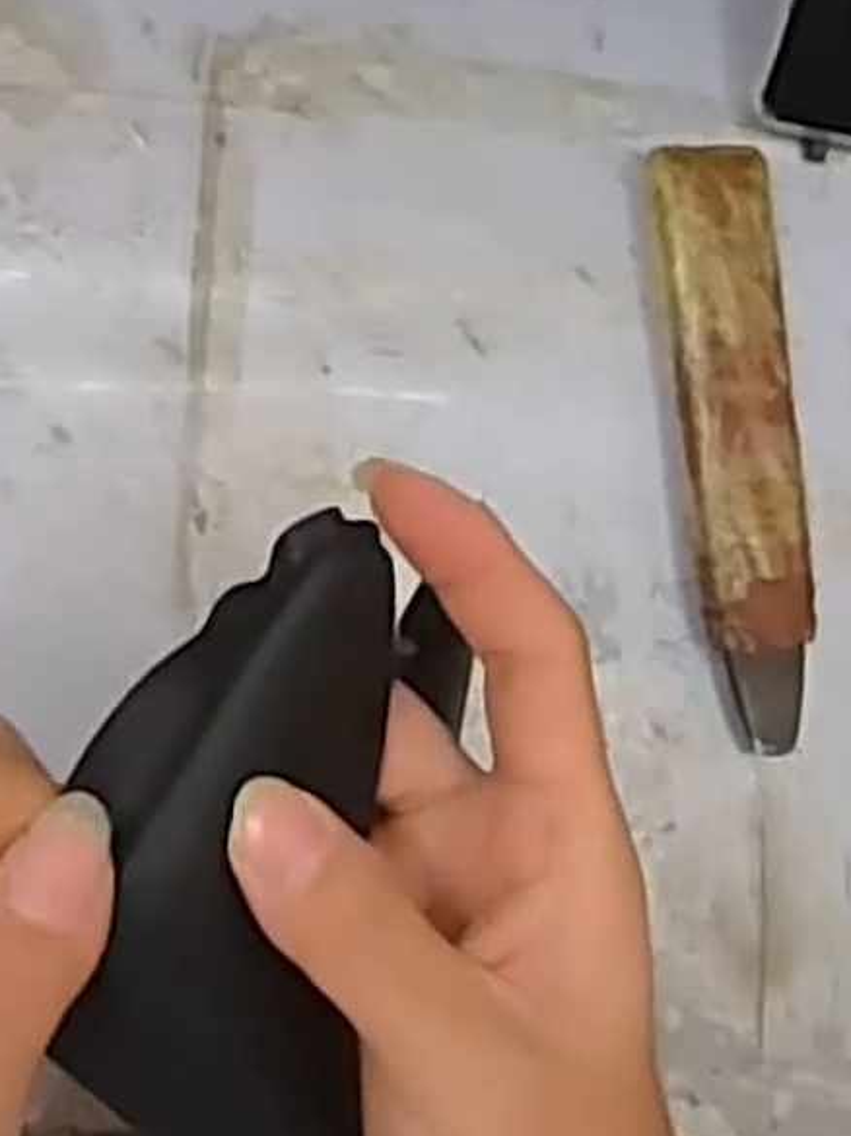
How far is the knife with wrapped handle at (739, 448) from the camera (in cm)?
47.1
